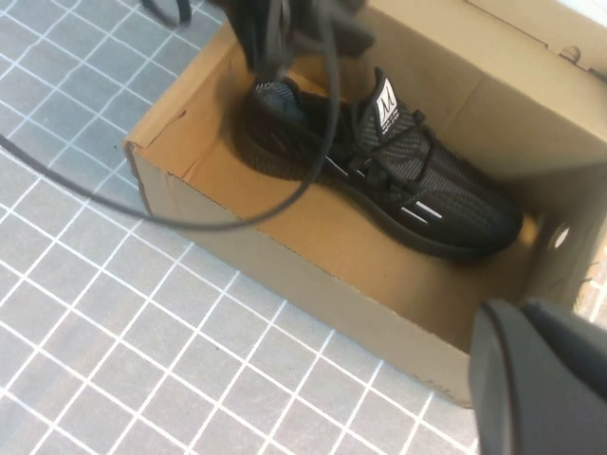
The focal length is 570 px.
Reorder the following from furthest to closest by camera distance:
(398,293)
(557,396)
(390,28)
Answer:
(398,293), (390,28), (557,396)

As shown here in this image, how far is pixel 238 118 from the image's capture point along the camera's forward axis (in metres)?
0.53

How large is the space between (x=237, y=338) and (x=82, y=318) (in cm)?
12.7

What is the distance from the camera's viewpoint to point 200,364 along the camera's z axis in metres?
0.47

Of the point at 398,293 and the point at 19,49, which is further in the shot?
the point at 19,49

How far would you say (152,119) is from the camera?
395 millimetres

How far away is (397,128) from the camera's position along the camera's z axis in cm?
46.1

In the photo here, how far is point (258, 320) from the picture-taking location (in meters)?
0.48

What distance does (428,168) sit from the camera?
47.0cm

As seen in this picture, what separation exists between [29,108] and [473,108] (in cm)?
39.6

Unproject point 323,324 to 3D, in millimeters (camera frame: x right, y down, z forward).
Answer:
(25, 78, 488)

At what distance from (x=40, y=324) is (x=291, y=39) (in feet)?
1.00

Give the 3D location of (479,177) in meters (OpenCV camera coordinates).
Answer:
(0.159, -0.049, 0.494)

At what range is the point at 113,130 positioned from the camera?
1.747 ft

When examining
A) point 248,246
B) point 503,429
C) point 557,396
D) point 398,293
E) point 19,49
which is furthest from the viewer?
point 19,49

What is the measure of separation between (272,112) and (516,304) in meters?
0.27

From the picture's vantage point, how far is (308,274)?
1.272 ft

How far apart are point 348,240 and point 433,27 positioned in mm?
191

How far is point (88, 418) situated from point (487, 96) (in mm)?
400

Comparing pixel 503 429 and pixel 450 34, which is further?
pixel 450 34

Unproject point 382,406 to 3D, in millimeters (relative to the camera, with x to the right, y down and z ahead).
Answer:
(71, 141, 469)

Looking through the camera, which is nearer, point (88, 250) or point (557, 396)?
point (557, 396)

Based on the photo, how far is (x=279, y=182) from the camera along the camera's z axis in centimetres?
52.9
